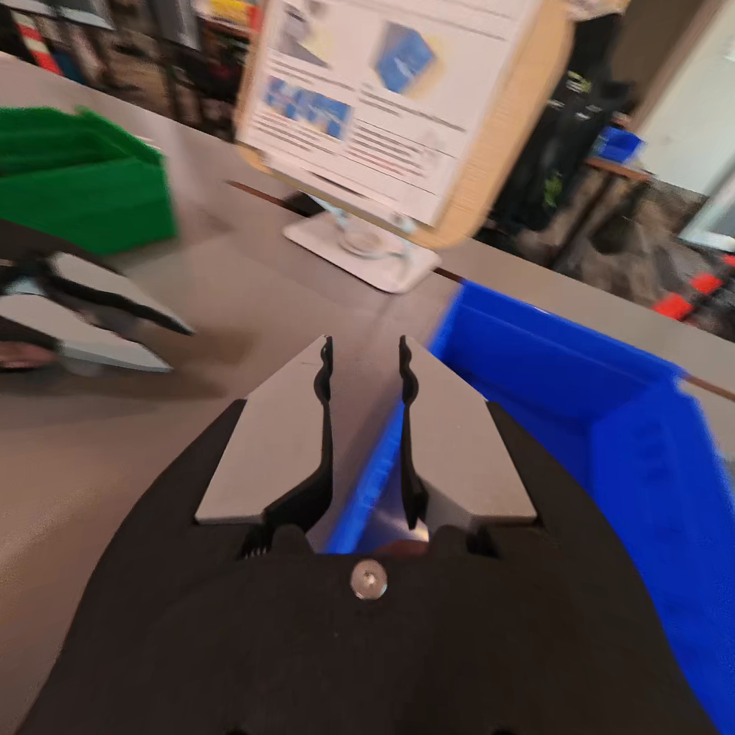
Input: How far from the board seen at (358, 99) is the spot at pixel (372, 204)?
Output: 11.9 cm
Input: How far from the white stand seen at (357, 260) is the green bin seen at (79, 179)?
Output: 33.3 cm
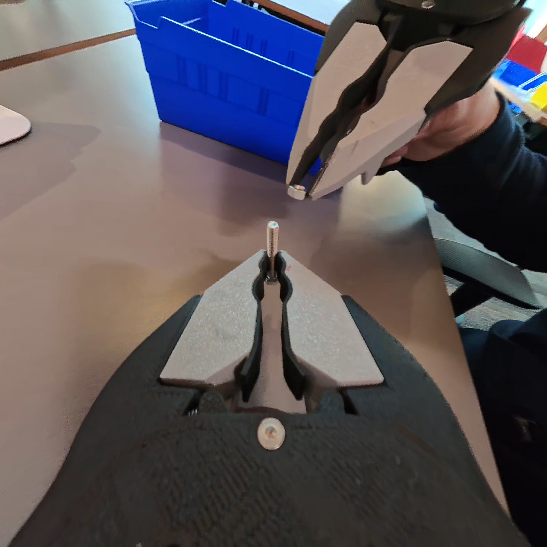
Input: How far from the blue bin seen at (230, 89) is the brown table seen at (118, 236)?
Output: 20.1 cm
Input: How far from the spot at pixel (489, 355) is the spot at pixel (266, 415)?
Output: 37.6 cm
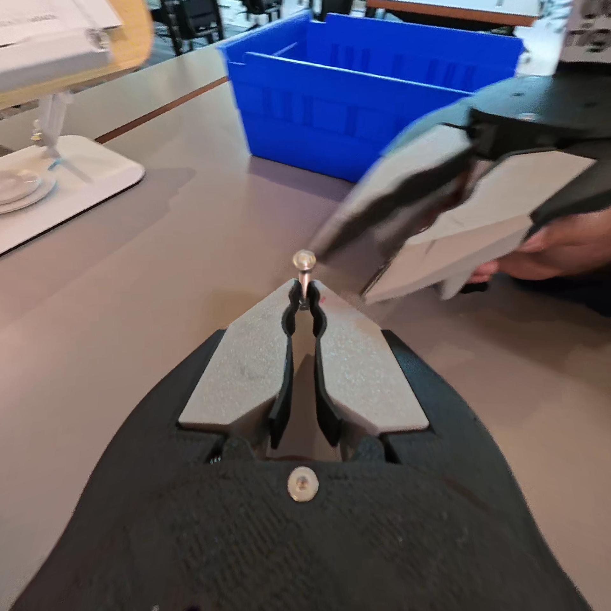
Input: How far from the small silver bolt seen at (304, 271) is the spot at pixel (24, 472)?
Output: 19.0 cm
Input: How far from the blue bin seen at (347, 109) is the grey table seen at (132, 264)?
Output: 24.5 cm
